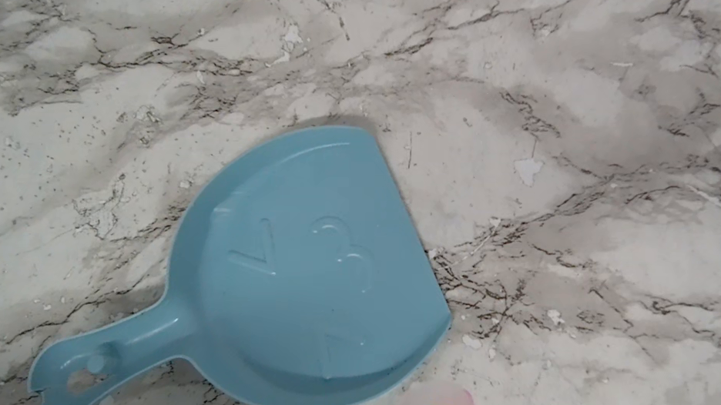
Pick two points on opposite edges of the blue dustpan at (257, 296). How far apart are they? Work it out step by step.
Actual span ≈ 20.7 cm
Edge pixels: (34, 392), (414, 229)
Span in the image = √((414 - 34)² + (392 - 229)²) = 413 px
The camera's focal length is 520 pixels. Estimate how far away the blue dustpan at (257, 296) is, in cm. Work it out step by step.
Distance from the camera = focal length · actual span / span in the image = 520 · 20.7 / 413 = 26.1 cm
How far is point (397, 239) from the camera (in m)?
0.291
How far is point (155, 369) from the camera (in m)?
0.289
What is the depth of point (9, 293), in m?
0.305
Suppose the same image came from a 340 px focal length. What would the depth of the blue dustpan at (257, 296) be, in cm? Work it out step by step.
Distance from the camera = focal length · actual span / span in the image = 340 · 20.7 / 413 = 17.0 cm
